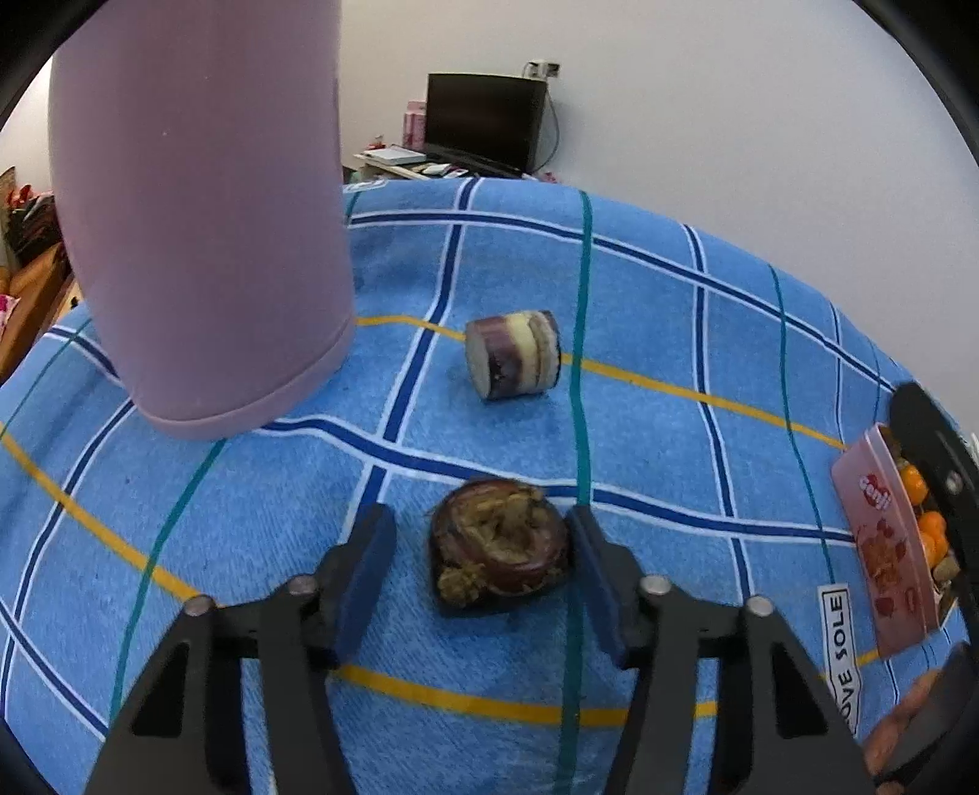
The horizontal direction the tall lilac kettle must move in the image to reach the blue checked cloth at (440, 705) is right.
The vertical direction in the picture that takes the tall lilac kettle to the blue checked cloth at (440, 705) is down.
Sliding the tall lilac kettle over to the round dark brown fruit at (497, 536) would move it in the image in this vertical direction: down.
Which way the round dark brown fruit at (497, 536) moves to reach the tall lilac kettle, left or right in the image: left.
